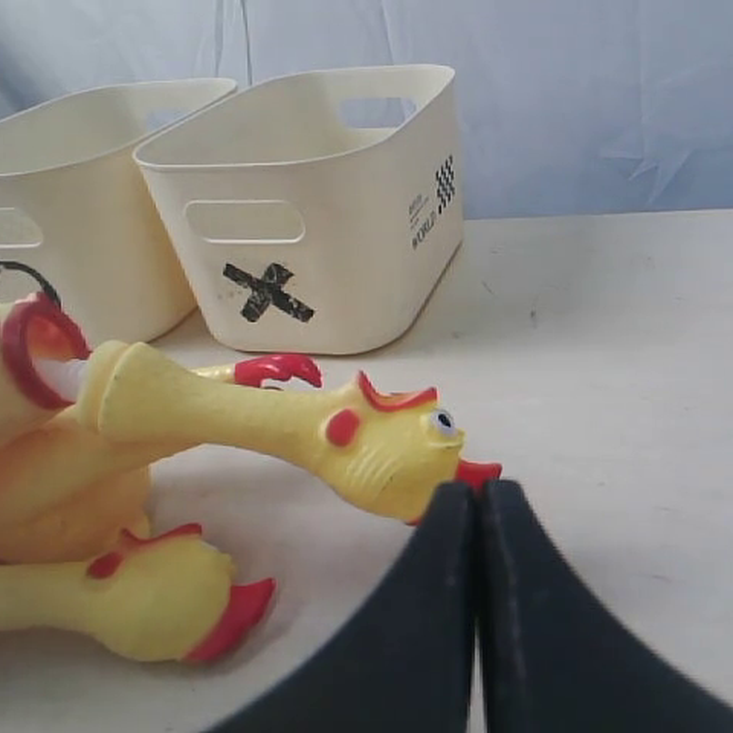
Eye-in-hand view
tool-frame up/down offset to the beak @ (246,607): 15.6 cm down.
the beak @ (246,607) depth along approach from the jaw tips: 16.9 cm.
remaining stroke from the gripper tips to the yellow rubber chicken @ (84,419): 16.5 cm.
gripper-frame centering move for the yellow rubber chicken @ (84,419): 15.0 cm left, then 6.2 cm down.
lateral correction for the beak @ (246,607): 9.9 cm left.
